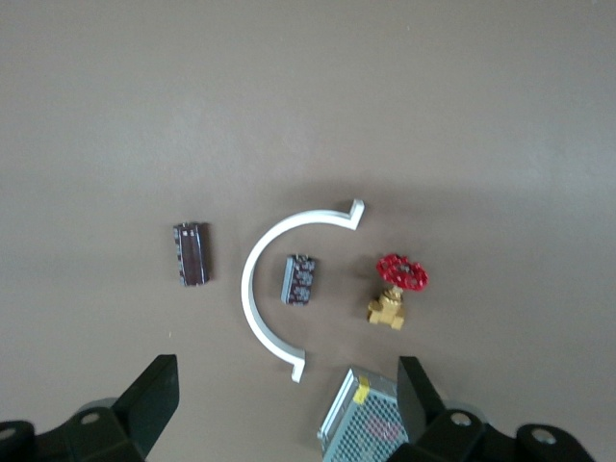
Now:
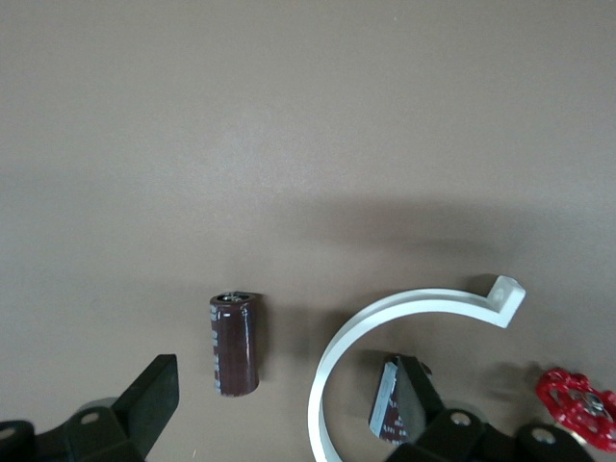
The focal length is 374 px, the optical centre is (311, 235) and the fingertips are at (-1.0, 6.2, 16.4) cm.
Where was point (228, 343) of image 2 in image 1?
[187, 251]
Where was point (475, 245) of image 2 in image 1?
[340, 182]
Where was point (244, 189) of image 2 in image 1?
[191, 153]
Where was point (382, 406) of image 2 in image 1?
[287, 284]
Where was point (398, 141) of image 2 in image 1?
[289, 118]
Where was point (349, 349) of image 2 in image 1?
[265, 250]
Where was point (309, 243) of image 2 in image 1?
[236, 187]
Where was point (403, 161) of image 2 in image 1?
[292, 130]
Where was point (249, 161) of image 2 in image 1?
[193, 134]
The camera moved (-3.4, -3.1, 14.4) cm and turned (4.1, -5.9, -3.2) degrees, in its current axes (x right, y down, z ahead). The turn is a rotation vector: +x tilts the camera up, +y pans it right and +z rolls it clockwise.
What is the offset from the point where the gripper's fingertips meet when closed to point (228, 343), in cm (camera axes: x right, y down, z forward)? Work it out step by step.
Same point in image 1: (187, 251)
Lens distortion: small
Corrected for the turn = (187, 251) rotated by (-4.1, 5.9, 3.2) degrees = (227, 271)
Shift in y = 271 - 343 = -72 px
Pixels from centre = 271 - 235 = 36 px
Depth = (focal length · move down - pixels from centre · move ahead) / shift = (374 · (-3.1) - 36 · 14.4) / (-72) = (-1159.4 - 518.4) / (-72) = -1677.8 / (-72) = 23.3 cm
Right of the camera = (x - centre x) · depth / focal length = (228 - 311) · 23.3 / 374 = -5.2 cm
Down from the camera = (y - centre y) · depth / focal length = (343 - 235) · 23.3 / 374 = 6.7 cm
Offset = (right, down, depth) - fingertips = (-5.2, 6.7, 23.3) - (-1.0, 6.2, 16.4) = (-4.2, 0.5, 6.9) cm
Between the fingers? no
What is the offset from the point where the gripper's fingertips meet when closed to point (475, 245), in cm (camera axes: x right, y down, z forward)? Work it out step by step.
Same point in image 1: (340, 182)
Lens distortion: small
Corrected for the turn = (340, 182) rotated by (-4.1, 5.9, 3.2) degrees = (381, 211)
Shift in x = 381 - 475 = -94 px
Pixels from centre = 381 - 311 = 70 px
Depth = (focal length · move right - pixels from centre · move ahead) / shift = (374 · (-3.4) - 70 · 14.4) / (-94) = (-1271.6 - 1008) / (-94) = -2279.6 / (-94) = 24.3 cm
Right of the camera ≈ 10.8 cm
Down from the camera ≈ 0.7 cm
Offset = (right, down, depth) - fingertips = (10.8, 0.7, 24.3) - (-1.0, 6.2, 16.4) = (11.8, -5.5, 7.9) cm
Between the fingers? no
